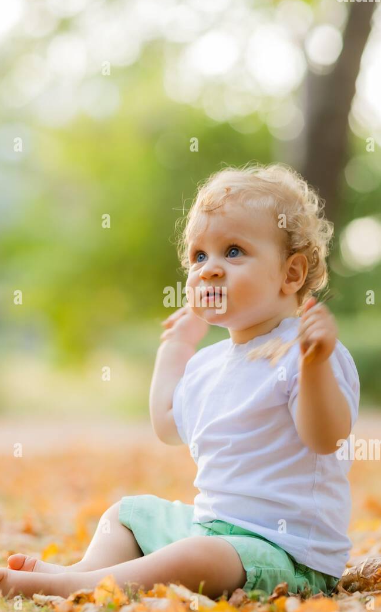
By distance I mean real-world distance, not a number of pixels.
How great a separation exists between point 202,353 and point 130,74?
12952 millimetres

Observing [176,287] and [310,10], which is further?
[176,287]

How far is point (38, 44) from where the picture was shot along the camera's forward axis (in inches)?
424

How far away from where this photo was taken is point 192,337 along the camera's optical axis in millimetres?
2735

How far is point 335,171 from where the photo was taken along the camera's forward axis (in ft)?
21.0

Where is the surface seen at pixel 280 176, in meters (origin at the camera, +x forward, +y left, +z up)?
(2.55, -0.28, 0.40)

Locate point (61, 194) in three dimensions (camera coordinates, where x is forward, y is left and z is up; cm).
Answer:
(1754, 275, 237)

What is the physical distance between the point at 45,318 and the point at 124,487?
11.9 m

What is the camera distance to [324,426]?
6.83 ft

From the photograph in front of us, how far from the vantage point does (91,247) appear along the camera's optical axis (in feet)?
53.4

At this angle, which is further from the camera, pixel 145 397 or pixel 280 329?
pixel 145 397

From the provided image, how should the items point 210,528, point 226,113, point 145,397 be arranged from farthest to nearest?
1. point 226,113
2. point 145,397
3. point 210,528

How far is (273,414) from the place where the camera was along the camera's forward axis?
223cm

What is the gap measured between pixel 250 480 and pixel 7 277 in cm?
1605

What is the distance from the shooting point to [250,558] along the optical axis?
2125mm

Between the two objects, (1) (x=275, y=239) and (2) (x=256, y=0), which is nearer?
(1) (x=275, y=239)

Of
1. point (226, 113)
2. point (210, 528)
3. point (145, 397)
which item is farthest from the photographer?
point (226, 113)

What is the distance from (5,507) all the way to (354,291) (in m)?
11.6

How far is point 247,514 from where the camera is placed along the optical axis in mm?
2207

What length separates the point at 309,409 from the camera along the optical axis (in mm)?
2079

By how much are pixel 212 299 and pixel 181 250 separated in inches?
21.4

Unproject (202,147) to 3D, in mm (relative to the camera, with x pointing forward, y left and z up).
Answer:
(15276, -229, 2945)

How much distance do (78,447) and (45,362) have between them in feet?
31.6
